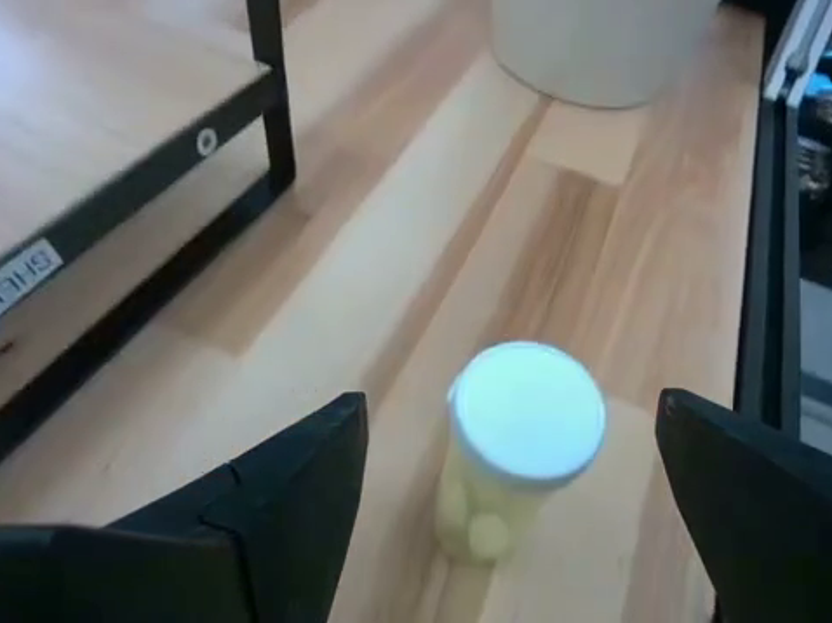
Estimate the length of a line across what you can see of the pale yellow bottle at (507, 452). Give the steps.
Physical span ≈ 2.1 cm
Endpoints: (448, 400), (551, 491)
Span in the image = √((551 - 448)² + (491 - 400)²) = 137 px
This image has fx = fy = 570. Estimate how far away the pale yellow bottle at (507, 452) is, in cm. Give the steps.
Depth = focal length × physical span / span in the image = 570 × 2.1 / 137 = 8.7 cm
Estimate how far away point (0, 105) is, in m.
0.14
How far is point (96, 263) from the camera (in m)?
0.17
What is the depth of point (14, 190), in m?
0.12
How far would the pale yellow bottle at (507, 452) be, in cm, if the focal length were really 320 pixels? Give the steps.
Depth = focal length × physical span / span in the image = 320 × 2.1 / 137 = 4.9 cm
